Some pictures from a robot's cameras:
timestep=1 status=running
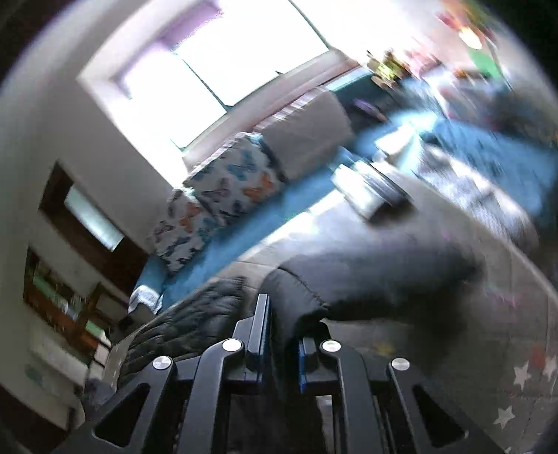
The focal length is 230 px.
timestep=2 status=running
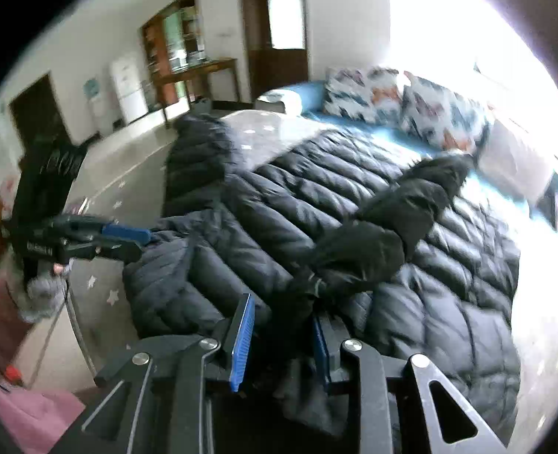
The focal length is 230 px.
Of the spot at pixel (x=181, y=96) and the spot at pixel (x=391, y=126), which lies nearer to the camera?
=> spot at pixel (x=391, y=126)
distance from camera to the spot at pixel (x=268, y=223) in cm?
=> 24
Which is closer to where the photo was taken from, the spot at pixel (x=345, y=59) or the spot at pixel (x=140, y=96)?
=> spot at pixel (x=345, y=59)
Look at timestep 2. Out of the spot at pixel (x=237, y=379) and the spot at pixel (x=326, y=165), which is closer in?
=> spot at pixel (x=237, y=379)
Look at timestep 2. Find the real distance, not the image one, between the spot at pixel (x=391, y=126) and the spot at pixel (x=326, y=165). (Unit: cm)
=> 154
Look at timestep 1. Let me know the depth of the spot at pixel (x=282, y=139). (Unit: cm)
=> 153
